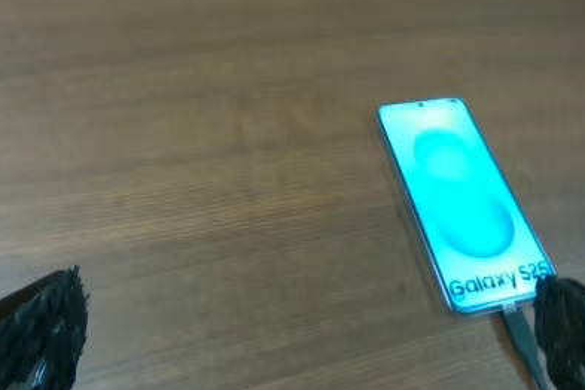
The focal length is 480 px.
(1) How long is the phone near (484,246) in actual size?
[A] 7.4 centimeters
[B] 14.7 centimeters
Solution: B
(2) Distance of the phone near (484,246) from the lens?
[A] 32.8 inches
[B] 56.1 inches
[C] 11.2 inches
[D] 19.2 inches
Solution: C
